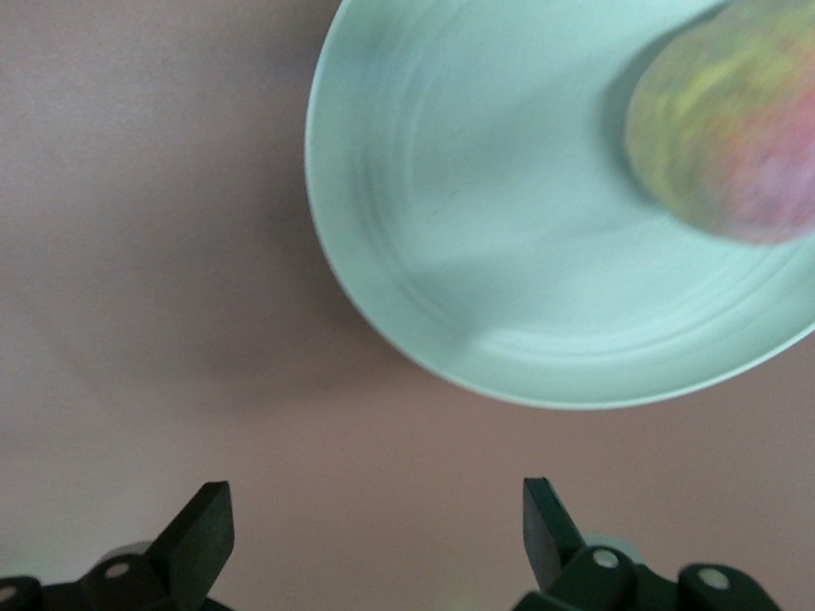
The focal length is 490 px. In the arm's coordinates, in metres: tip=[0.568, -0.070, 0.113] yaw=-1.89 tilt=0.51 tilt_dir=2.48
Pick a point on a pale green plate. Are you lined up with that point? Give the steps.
Pale green plate: pixel (488, 228)
Spot straight below the gripper: (424, 313)
Offset right in the image ≈ 0.028 m
Offset up in the image ≈ 0.044 m
Image right, in the arm's axes = (cos(yaw), sin(yaw)) = (cos(-1.89), sin(-1.89)) = (-0.314, -0.949)
Image up, in the arm's axes = (-sin(yaw), cos(yaw)) = (0.949, -0.314)
Move = offset right × image right + offset up × image up = 0.028 × (-0.314, -0.949) + 0.044 × (0.949, -0.314) = (0.033, -0.040) m
New position = tip + move = (0.568, -0.070) + (0.033, -0.040) = (0.601, -0.110) m
Distance to move = √(0.033² + (-0.040)²) = 0.052 m
Lined up (within 0.02 m)? 0.052 ≥ 0.02, so no
